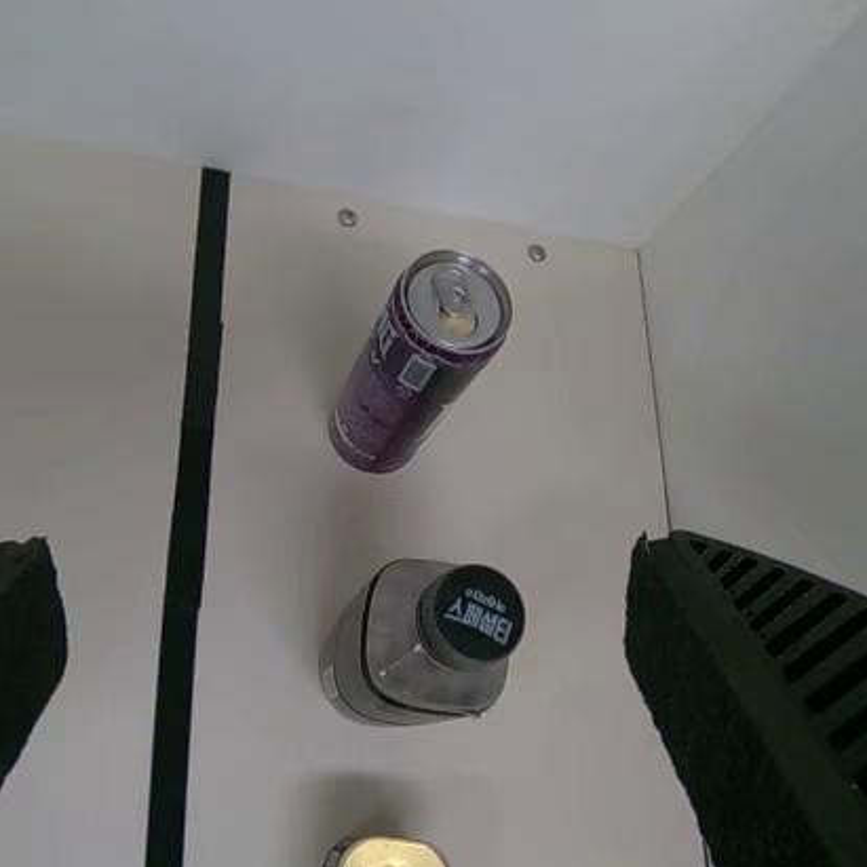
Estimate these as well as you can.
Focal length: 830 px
What's the purple can located at <441, 325>'s width? Reply in plain English.
From the image, the width of the purple can located at <441, 325> is estimated at 51 mm.

How much distance separates the camera from the black cap located at <471, 610>? Reply in plain English.
The depth of the black cap located at <471, 610> is 318 mm.

Do you know how wide the black cap located at <471, 610> is? Reply in plain English.
The true width of the black cap located at <471, 610> is 41 mm.

